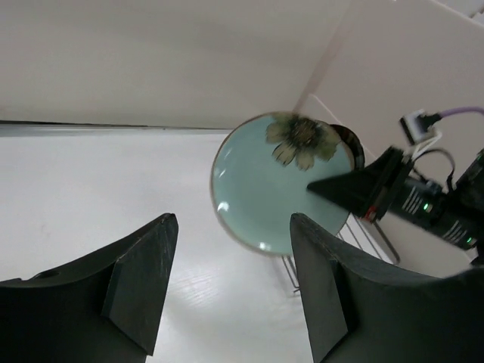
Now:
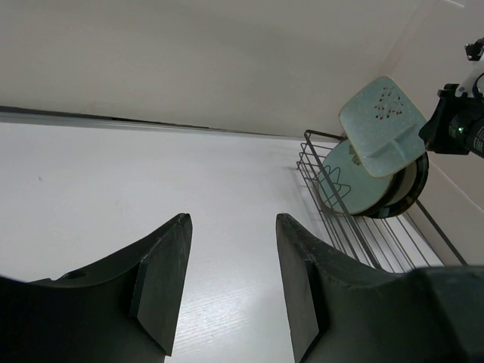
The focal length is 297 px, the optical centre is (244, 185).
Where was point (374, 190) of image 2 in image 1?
hidden
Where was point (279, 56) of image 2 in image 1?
[217, 48]
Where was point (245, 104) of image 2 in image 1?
[184, 99]
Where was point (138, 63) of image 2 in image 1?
[53, 60]
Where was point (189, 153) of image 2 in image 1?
[125, 158]
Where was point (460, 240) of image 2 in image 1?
[394, 225]
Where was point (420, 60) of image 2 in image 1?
[358, 51]
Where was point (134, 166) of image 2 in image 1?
[61, 180]
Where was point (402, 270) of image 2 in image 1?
hidden
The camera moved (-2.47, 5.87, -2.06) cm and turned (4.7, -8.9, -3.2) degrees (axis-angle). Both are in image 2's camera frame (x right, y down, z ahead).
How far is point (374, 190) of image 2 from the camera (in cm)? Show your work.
In image 1: hidden, so can't triangulate
Depth by eye ≈ 63.9 cm
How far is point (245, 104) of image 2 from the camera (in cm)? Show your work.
In image 1: (184, 99)
Lens distortion: small
With the camera's turn undone = (184, 99) rotated by (-4.7, 8.9, 3.2) degrees = (236, 124)
Parallax in y = 124 - 104 = 20 px
Pixels from centre = 124 - 185 = -61 px
Depth = (focal length * move down - pixels from centre * move ahead) / parallax = (297 * 5.87 - (-61) * (-2.06)) / 20 = (1743.39 - 125.66) / 20 = 1617.73 / 20 = 80.9 cm
